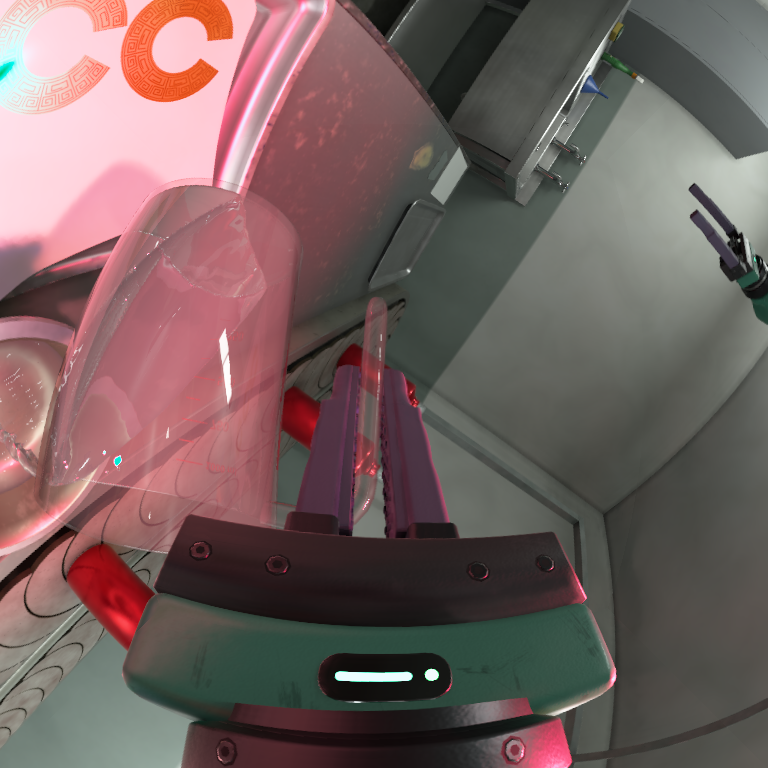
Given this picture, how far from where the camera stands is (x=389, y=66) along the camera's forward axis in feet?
0.892

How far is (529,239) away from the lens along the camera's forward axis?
146.5 centimetres

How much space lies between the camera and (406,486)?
0.290 feet

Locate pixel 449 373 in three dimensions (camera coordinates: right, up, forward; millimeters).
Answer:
(389, 62, 1944)

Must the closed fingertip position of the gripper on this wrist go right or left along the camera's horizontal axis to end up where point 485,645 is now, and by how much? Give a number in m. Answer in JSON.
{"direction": "right", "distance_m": 0.023}

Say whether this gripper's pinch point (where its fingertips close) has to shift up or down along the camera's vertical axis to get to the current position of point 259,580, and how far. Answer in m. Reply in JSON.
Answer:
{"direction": "down", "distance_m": 0.035}

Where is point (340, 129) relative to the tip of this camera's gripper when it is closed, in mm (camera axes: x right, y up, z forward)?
(-44, 299, 140)

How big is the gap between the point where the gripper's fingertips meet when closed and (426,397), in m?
1.796

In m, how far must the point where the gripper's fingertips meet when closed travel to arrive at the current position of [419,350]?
1.811

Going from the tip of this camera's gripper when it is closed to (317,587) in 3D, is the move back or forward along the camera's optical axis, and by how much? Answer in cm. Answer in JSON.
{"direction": "back", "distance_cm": 12.0}

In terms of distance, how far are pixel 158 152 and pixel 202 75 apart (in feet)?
0.209

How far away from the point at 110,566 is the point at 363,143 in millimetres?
607

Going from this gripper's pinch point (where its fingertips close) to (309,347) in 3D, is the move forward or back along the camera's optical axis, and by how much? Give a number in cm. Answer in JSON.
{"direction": "forward", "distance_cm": 41.0}

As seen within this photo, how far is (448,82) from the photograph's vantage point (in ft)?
3.993

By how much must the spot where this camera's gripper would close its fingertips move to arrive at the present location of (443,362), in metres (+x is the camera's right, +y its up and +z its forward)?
(0.358, 0.126, 1.762)

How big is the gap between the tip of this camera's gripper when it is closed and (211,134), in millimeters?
230

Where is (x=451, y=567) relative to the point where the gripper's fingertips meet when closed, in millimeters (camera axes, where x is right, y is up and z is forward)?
(20, -35, -113)

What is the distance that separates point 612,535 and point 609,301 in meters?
1.511

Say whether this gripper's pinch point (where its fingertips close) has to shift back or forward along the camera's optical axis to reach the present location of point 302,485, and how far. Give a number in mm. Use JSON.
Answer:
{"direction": "back", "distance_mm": 84}

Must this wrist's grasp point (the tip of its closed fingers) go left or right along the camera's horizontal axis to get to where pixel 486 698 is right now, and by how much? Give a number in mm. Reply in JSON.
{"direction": "right", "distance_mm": 22}
